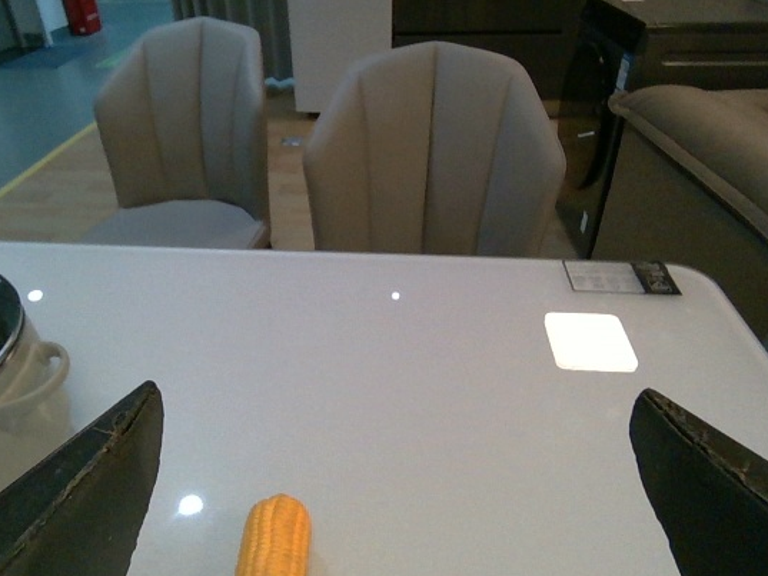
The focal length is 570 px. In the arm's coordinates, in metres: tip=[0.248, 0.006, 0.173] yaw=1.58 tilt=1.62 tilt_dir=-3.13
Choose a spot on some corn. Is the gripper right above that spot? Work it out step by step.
Corn: at (271, 558)
Spot straight below the gripper: below the image
Gap right in the image ~ -0.068 m
Gap up in the image ~ 0.170 m
Image right, in the arm's axes = (cos(yaw), sin(yaw)) = (cos(1.58), sin(1.58)) = (-0.009, 1.000)
Image up, in the arm's axes = (-sin(yaw), cos(yaw)) = (-1.000, -0.009)
Move = gap right * image right + gap up * image up = -0.068 * (-0.009, 1.000) + 0.170 * (-1.000, -0.009) = (-0.169, -0.070) m
Target = tip + move = (0.248, 0.006) + (-0.169, -0.070) = (0.079, -0.064) m
Distance to move = sqrt((-0.169)**2 + (-0.070)**2) = 0.183 m
Lined up (within 0.02 m)? 0.183 >= 0.02, so no
